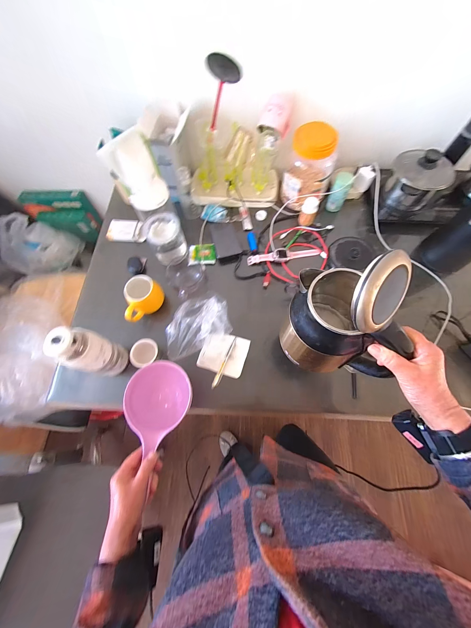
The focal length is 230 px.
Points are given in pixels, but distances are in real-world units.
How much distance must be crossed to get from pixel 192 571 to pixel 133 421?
0.334m

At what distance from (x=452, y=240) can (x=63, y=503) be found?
141.0 centimetres

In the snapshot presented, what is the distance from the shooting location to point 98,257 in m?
0.767

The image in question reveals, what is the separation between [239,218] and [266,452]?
0.685 m

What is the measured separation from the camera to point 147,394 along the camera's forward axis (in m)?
0.510

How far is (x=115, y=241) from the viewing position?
2.518 ft

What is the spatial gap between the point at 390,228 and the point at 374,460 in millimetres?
1074

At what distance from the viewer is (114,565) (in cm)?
31.3

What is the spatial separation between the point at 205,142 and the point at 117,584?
1014mm

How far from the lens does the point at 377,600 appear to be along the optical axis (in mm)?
160

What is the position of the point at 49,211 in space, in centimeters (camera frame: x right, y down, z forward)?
(-81.7, -45.4, 100.8)

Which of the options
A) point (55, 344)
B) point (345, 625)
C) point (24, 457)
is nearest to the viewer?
point (345, 625)

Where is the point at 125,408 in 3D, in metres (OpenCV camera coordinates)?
(-0.234, 0.200, 0.487)

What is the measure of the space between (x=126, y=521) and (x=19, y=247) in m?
1.122

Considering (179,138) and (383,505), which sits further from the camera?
(383,505)

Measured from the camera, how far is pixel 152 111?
677mm

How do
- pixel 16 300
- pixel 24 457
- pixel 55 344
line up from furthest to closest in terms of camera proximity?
pixel 16 300 → pixel 24 457 → pixel 55 344

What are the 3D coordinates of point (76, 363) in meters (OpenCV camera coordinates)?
(-0.313, 0.099, 0.452)

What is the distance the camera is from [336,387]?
0.597 m

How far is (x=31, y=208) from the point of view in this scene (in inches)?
43.06

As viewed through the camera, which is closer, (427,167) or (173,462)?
(427,167)

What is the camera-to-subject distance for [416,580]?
0.172 meters
